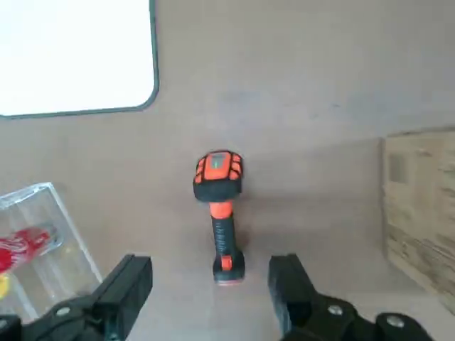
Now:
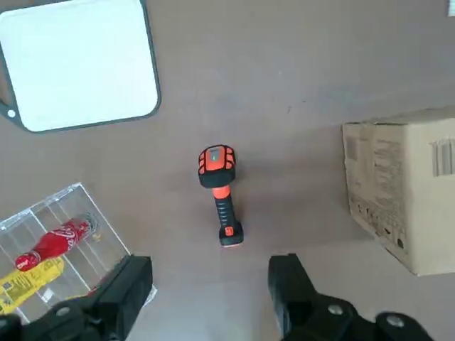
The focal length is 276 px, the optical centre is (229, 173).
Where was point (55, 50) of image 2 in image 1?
[39, 22]
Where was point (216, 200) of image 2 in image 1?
[213, 221]
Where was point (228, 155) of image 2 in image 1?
[234, 163]
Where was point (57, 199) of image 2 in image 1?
[18, 201]
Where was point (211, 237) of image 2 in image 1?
[203, 271]
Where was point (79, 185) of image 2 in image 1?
[48, 185]
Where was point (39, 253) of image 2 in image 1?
out of view
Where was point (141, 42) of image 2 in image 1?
[142, 20]
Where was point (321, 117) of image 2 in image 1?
[357, 127]
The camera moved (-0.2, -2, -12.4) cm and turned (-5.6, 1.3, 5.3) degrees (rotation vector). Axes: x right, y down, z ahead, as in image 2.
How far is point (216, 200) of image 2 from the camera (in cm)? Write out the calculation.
Match in image 1: (213, 221)
Lens distortion: small
Corrected for the turn = (213, 221) rotated by (5.6, -1.3, -5.3) degrees = (210, 195)
Disparity in x = 210 − 216 = -6 px, too small to triangulate
Depth by eye ≈ 52.4 cm
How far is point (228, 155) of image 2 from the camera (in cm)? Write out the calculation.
Match in image 1: (234, 163)
Lens distortion: small
Corrected for the turn = (234, 163) rotated by (5.6, -1.3, -5.3) degrees = (226, 136)
Disparity in y = 136 − 155 = -19 px
Pixels from centre = 136 − 173 = -37 px
Depth = (focal length × move down − pixels from centre × move ahead) / disparity = (276 × (-2) − (-37) × (-12.4)) / (-19) = (-552 − 458.8) / (-19) = -1010.8 / (-19) = 53.2 cm
